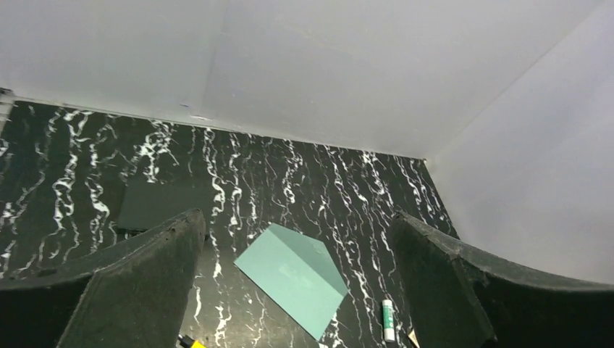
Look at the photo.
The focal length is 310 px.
The teal envelope has a width of 8.5 inches.
